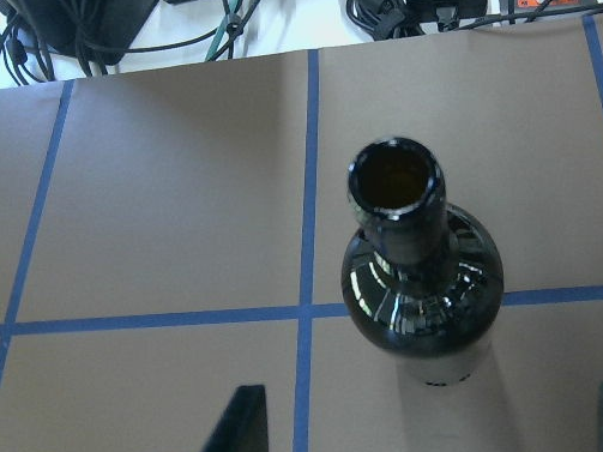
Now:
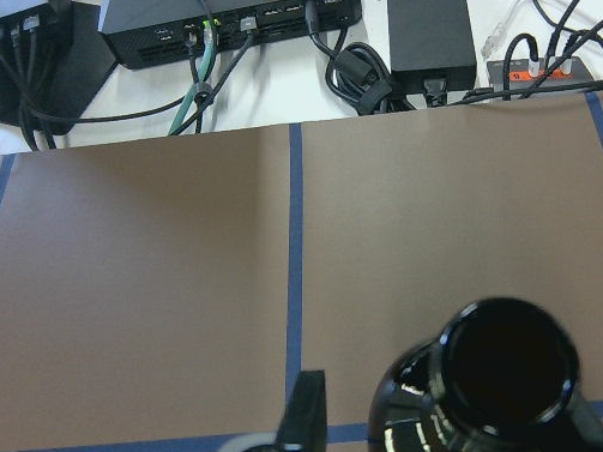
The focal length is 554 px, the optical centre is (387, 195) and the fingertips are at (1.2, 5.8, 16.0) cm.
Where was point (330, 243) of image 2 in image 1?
[341, 154]
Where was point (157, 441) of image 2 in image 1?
[197, 312]
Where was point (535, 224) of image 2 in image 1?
[525, 137]
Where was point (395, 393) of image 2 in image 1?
[359, 247]
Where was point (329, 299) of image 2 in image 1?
[338, 202]
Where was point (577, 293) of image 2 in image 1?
[557, 197]
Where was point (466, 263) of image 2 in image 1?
[461, 171]
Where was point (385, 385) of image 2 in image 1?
[352, 242]
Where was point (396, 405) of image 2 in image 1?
[358, 255]
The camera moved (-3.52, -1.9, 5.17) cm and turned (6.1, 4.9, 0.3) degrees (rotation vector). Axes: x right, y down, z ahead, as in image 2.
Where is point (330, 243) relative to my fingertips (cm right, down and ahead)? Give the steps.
Same point in image 1: (341, 154)
Lens distortion: small
Corrected for the turn = (341, 154) rotated by (-6.1, -4.9, -0.3) degrees = (293, 213)
Parallax in x = 293 - 330 = -37 px
Pixels from centre = 293 - 387 = -94 px
Depth = (focal length * move right - pixels from centre * move ahead) / parallax = (554 * (-3.52) - (-94) * 5.17) / (-37) = (-1950.08 - (-485.98)) / (-37) = -1464.1 / (-37) = 39.6 cm
Right of the camera = (x - centre x) * depth / focal length = (330 - 387) * 39.6 / 554 = -4.1 cm
Down from the camera = (y - centre y) * depth / focal length = (243 - 195) * 39.6 / 554 = 3.4 cm
From the fingertips = (right, down, depth) - fingertips = (-4.1, 3.4, 39.6) - (1.2, 5.8, 16.0) = (-5.3, -2.4, 23.6) cm
Between the fingers? no
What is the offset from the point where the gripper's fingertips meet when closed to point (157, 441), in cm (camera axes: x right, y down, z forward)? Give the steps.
Same point in image 1: (197, 312)
Lens distortion: small
Corrected for the turn = (197, 312) rotated by (-6.1, -4.9, -0.3) degrees = (136, 382)
Parallax in y = 382 - 441 = -59 px
Pixels from centre = 382 - 195 = 187 px
Depth = (focal length * move down - pixels from centre * move ahead) / parallax = (554 * (-1.9) - 187 * 5.17) / (-59) = (-1052.6 - 966.79) / (-59) = -2019.39 / (-59) = 34.2 cm
Right of the camera = (x - centre x) * depth / focal length = (157 - 387) * 34.2 / 554 = -14.2 cm
Down from the camera = (y - centre y) * depth / focal length = (441 - 195) * 34.2 / 554 = 15.2 cm
From the fingertips = (right, down, depth) - fingertips = (-14.2, 15.2, 34.2) - (1.2, 5.8, 16.0) = (-15.4, 9.4, 18.2) cm
Between the fingers? no
